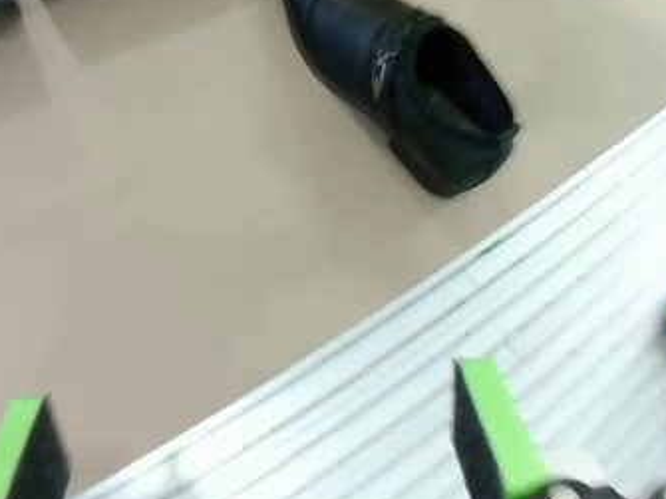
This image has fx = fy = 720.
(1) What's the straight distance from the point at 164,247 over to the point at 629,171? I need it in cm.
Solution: approx. 61.3 cm
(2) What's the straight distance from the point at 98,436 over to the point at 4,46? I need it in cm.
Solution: approx. 31.9 cm
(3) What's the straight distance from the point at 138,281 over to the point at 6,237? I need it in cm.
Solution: approx. 10.4 cm
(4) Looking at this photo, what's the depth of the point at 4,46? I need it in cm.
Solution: approx. 52.8 cm
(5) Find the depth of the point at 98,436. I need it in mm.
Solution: approx. 483 mm
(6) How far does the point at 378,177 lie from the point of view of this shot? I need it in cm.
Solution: approx. 60.0 cm
